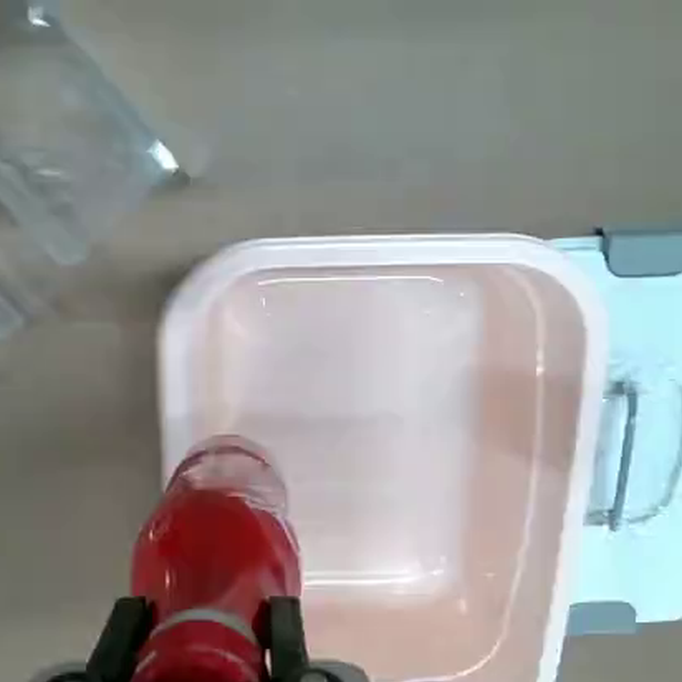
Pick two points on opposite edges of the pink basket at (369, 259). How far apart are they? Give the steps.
Physical size ≈ 24.5 cm
Edge pixels: (161, 430), (588, 490)
Size in pixels = √((588 − 161)² + (490 − 430)²) = 431 px
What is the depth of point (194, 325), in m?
0.34
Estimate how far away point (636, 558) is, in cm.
52.9
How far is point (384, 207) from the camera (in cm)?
45.2
